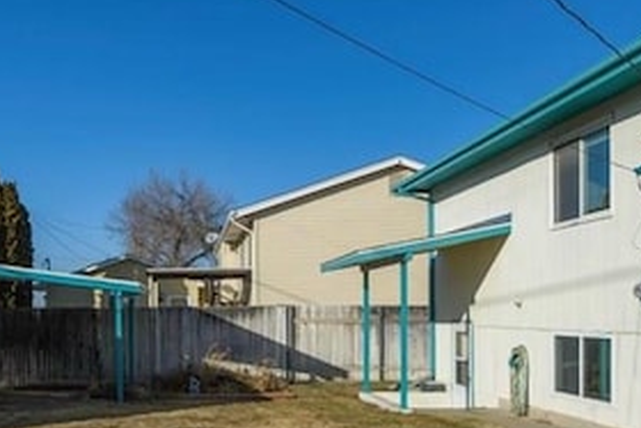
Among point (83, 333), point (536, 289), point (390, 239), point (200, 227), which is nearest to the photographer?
point (536, 289)

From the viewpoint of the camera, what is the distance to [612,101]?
33.0ft

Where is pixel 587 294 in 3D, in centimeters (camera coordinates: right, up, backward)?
(334, -104, -1037)

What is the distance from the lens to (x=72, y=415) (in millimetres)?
11923

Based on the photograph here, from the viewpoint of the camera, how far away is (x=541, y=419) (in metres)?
11.6

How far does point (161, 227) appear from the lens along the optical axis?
45.6 m

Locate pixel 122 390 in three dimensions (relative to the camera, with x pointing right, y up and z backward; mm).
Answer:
(-3699, -3294, -14195)

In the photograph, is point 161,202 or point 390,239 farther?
point 161,202

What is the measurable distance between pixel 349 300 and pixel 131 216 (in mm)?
26893

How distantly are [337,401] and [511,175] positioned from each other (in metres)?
4.88

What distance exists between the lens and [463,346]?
47.4 feet

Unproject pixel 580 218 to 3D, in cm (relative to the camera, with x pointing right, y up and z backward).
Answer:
(333, -8, -1065)

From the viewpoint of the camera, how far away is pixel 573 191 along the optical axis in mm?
11071

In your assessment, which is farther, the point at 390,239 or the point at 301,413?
the point at 390,239

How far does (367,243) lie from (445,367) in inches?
280

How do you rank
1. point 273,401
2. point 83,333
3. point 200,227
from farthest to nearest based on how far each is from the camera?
point 200,227
point 83,333
point 273,401

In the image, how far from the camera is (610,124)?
33.3 ft

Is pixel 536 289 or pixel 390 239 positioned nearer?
pixel 536 289

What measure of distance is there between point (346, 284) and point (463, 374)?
7.89 metres

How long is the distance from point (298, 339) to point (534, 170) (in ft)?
24.2

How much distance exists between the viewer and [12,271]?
13.1 m

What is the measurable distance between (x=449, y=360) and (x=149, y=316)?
252 inches

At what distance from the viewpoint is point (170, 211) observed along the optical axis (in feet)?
150
